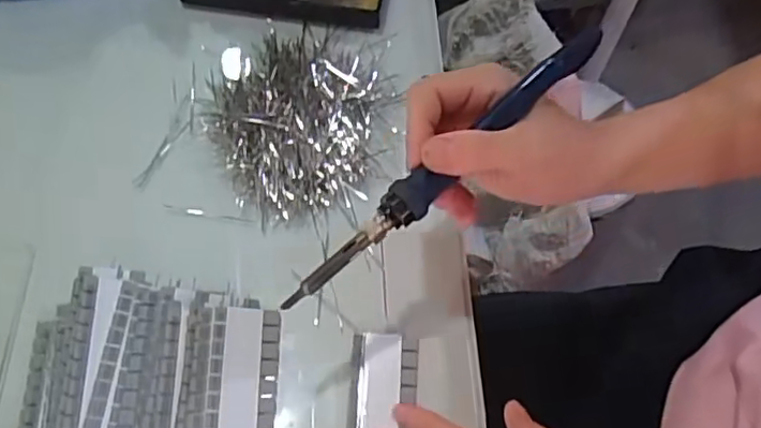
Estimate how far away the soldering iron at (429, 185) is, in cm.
34.3
